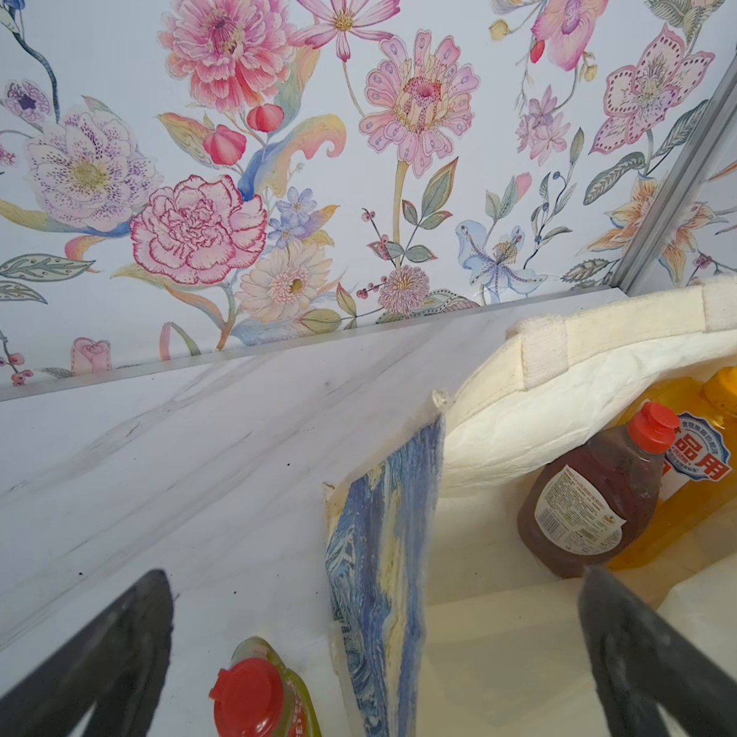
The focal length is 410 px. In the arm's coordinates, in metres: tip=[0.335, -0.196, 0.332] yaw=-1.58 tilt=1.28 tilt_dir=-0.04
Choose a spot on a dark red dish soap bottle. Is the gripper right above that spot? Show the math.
Dark red dish soap bottle: pixel (586, 513)
Where the gripper would land: below the image
Gap right in the image: about 0.199 m
Gap up in the image: about 0.135 m
Image right, in the arm's axes = (cos(yaw), sin(yaw)) = (cos(-1.58), sin(-1.58)) = (-0.009, -1.000)
Image up, in the arm's axes = (-sin(yaw), cos(yaw)) = (1.000, -0.009)
Move = gap right * image right + gap up * image up = 0.199 * (-0.009, -1.000) + 0.135 * (1.000, -0.009) = (0.133, -0.200) m
New position = tip + move = (0.335, -0.196) + (0.133, -0.200) = (0.468, -0.396) m
Distance to move = sqrt(0.133^2 + (-0.200)^2) = 0.240 m
Lined up (within 0.02 m)? 0.240 >= 0.02, so no
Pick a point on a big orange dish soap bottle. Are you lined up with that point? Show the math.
Big orange dish soap bottle: pixel (717, 456)
Where the gripper would land: below the image
Gap right in the image: about 0.259 m
Gap up in the image: about 0.136 m
Image right, in the arm's axes = (cos(yaw), sin(yaw)) = (cos(-1.58), sin(-1.58)) = (-0.009, -1.000)
Image up, in the arm's axes = (-sin(yaw), cos(yaw)) = (1.000, -0.009)
Move = gap right * image right + gap up * image up = 0.259 * (-0.009, -1.000) + 0.136 * (1.000, -0.009) = (0.134, -0.260) m
New position = tip + move = (0.335, -0.196) + (0.134, -0.260) = (0.469, -0.456) m
Distance to move = sqrt(0.134^2 + (-0.260)^2) = 0.292 m
Lined up (within 0.02 m)? 0.292 >= 0.02, so no
